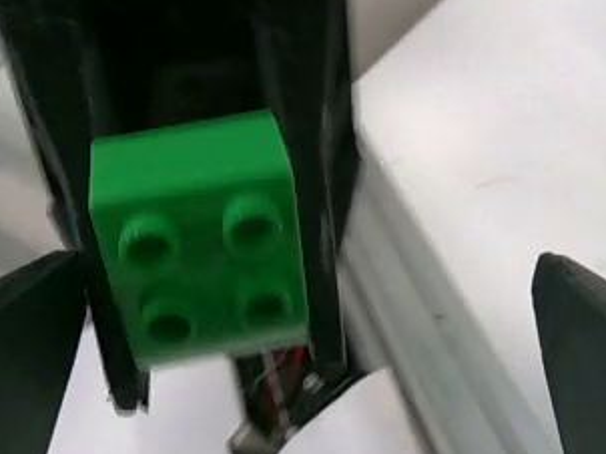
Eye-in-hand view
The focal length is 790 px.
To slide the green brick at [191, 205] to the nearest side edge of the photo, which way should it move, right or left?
left
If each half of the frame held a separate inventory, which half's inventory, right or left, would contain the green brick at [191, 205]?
left
